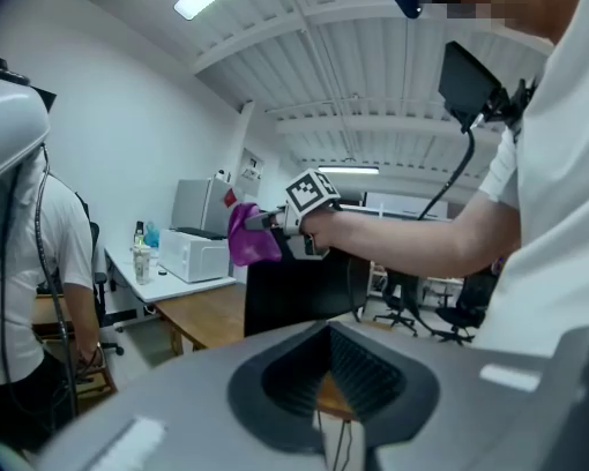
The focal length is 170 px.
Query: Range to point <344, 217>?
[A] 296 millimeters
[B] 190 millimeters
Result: [A]
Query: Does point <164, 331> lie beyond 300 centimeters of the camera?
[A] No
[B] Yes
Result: [A]
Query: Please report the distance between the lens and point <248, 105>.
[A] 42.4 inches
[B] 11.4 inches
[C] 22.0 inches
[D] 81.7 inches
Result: [D]
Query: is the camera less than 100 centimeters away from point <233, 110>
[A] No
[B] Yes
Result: [A]
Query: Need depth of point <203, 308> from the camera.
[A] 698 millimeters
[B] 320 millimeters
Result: [A]
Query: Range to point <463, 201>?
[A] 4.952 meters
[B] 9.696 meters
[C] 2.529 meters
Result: [C]
